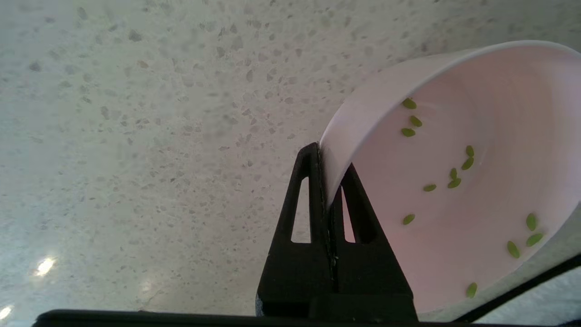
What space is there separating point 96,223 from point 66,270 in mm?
50

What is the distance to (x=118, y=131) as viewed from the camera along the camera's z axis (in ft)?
0.469

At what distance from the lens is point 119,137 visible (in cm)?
14.5

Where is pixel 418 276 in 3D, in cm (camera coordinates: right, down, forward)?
(6.5, 5.7, 15.1)

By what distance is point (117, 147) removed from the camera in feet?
0.484

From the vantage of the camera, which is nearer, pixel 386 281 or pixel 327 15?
pixel 386 281

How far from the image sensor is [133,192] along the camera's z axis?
0.162m

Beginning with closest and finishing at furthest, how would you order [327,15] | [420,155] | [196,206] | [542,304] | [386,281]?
[386,281] → [327,15] → [420,155] → [196,206] → [542,304]

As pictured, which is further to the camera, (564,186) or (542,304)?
(542,304)

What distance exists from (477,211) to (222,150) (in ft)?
0.448

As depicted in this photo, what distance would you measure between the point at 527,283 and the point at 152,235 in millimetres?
279

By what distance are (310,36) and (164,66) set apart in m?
0.065

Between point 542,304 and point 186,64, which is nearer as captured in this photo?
point 186,64

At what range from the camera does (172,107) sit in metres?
0.140

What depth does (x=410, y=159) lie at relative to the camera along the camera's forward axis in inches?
5.98

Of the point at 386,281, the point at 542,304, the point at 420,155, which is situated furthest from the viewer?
the point at 542,304

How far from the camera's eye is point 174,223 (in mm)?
177

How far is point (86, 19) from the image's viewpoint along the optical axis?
0.385 feet

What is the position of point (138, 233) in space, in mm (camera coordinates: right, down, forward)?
(-93, 41, 179)

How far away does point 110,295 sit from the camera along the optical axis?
207 millimetres

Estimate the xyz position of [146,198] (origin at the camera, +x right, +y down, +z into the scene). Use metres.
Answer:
(-0.081, 0.019, 0.166)

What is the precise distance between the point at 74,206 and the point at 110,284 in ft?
0.227

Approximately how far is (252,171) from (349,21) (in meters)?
0.088
